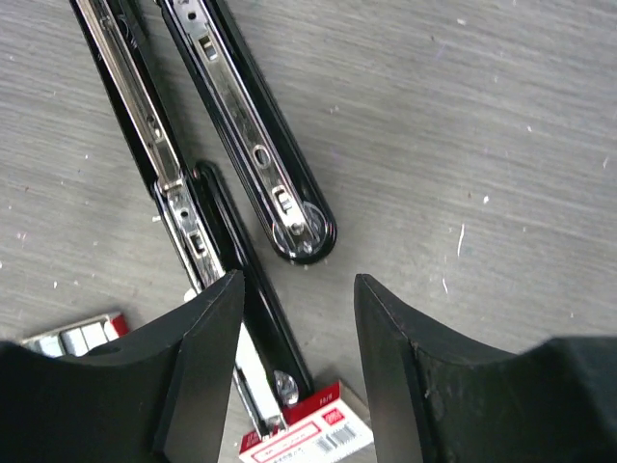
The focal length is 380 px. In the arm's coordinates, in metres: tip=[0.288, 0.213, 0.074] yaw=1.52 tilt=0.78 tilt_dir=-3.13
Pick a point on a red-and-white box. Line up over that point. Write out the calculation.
Red-and-white box: pixel (329, 429)
Where the gripper would land: (305, 260)
Error right in the picture ≈ 0.014 m
Error up in the picture ≈ -0.088 m
Picture right, in the arm's axes = (cos(yaw), sin(yaw)) = (cos(1.52), sin(1.52)) = (0.051, 0.999)
Picture up, in the arm's axes = (-sin(yaw), cos(yaw)) = (-0.999, 0.051)
Move = error right * picture right + error up * picture up = 0.014 * (0.051, 0.999) + (-0.088) * (-0.999, 0.051) = (0.089, 0.009) m
Goal = tip + move = (0.288, 0.213) + (0.089, 0.009) = (0.377, 0.222) m
Distance to move = sqrt(0.089^2 + 0.009^2) = 0.089 m
Lined up already (within 0.02 m)? 0.089 >= 0.02, so no
